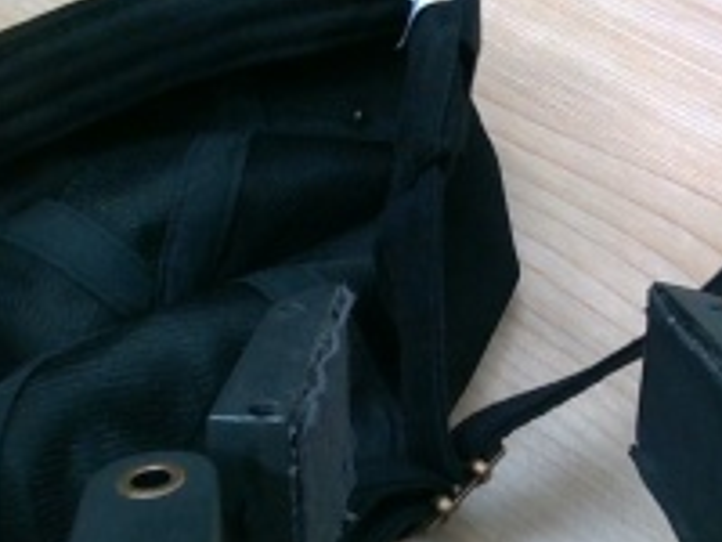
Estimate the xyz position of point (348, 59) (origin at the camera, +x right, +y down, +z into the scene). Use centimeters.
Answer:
(-0.3, -5.5, 20.8)

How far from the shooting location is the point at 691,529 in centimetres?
8.6

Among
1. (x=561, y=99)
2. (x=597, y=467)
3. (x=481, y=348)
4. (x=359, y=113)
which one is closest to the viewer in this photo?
(x=597, y=467)

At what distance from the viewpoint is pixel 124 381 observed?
0.496ft

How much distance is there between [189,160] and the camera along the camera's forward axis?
7.96 inches

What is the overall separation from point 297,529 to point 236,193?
133mm

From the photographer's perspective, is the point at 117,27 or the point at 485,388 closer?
the point at 485,388

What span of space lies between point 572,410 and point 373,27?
10.7 centimetres

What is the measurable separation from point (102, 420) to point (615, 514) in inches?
4.04

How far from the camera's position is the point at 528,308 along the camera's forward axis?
19.3cm

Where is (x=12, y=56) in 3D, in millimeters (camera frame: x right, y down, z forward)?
(-87, -54, 206)

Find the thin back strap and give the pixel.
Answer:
(536, 395)

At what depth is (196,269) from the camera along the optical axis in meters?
0.19

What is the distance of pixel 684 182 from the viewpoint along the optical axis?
21.2cm

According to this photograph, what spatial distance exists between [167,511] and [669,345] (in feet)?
0.20

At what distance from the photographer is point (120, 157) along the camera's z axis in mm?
210

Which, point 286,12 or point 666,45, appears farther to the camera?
point 666,45

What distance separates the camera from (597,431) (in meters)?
0.17
